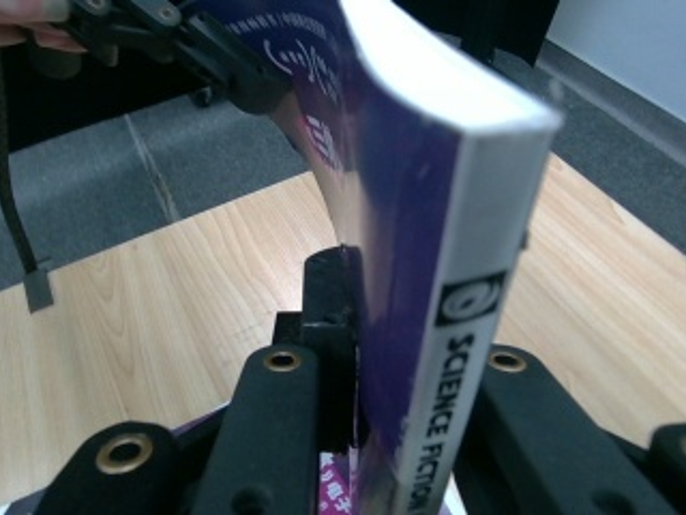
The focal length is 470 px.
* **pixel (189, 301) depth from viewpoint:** 0.400 metres
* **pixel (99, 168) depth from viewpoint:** 1.398 metres
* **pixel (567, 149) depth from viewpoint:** 1.410 metres
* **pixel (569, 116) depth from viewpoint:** 1.507 metres
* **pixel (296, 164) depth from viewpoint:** 1.391 metres
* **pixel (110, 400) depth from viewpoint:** 0.347 metres
